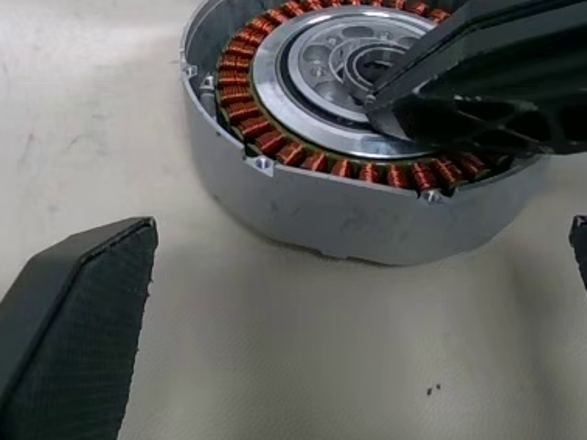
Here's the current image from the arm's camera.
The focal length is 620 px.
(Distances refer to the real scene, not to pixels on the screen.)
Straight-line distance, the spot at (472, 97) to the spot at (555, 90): 0.014 m.
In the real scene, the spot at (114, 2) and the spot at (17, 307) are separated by 0.156 m, point to point.
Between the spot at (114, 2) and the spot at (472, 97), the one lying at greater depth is the spot at (114, 2).
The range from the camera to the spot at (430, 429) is 0.115 m.
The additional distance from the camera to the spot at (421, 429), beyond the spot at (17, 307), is 0.045 m.
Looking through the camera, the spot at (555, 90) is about 0.097 m away.
